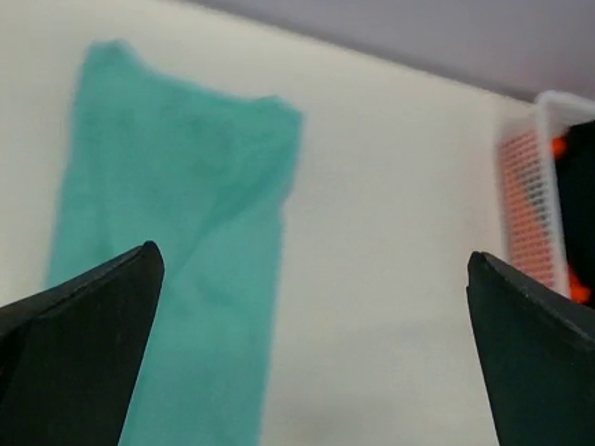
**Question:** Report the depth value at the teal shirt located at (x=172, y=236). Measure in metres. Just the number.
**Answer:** 0.513

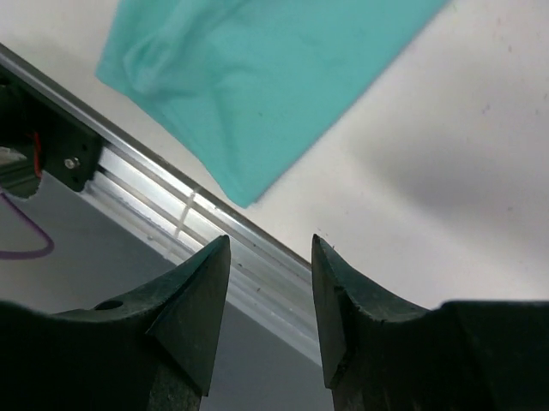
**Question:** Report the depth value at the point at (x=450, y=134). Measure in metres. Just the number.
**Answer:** 0.233

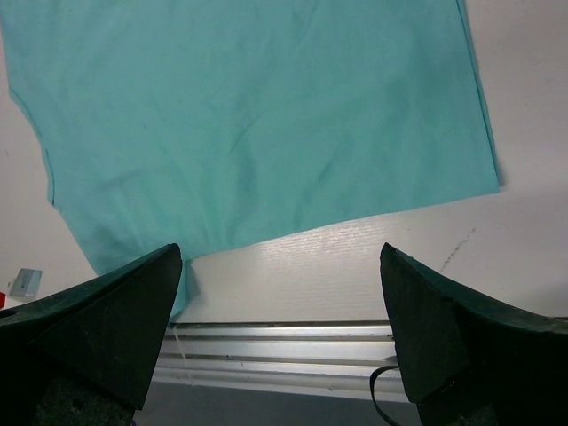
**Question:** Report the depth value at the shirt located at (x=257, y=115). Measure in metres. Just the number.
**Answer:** 0.365

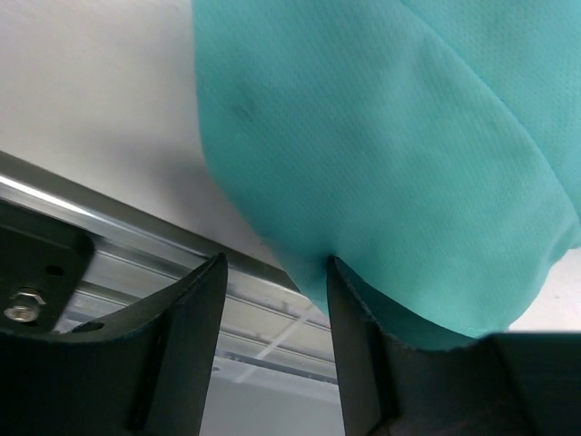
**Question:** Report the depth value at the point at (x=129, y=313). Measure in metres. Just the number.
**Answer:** 0.084

